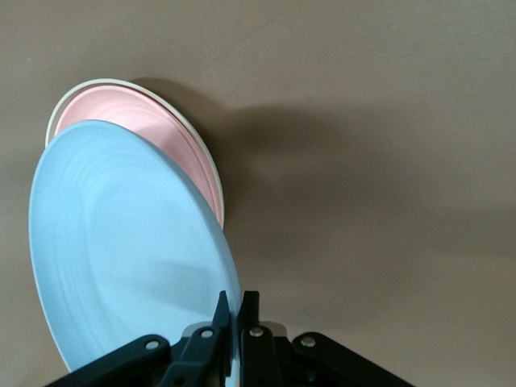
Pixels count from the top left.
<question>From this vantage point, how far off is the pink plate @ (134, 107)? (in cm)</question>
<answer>I'd estimate 26.6 centimetres.</answer>
